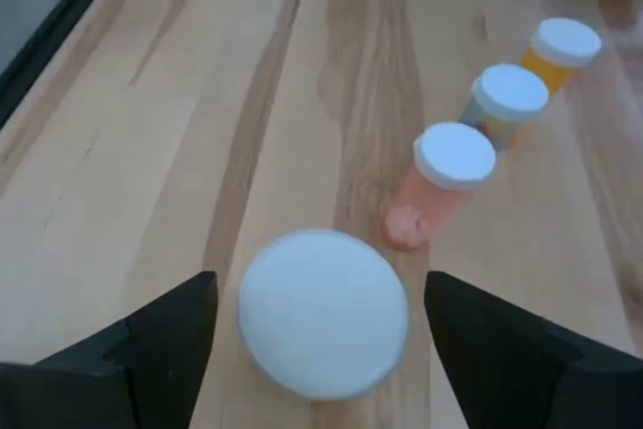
If I exchange the positions of the orange medicine bottle located at [454, 150] and the white cap located at [322, 293], which way does the white cap located at [322, 293] travel in this photo, left or right?

right

Pulling a string tight with the white cap located at [322, 293] as the anchor and the orange medicine bottle located at [454, 150] as the far end, which way does it stretch in the image, right or left?

right

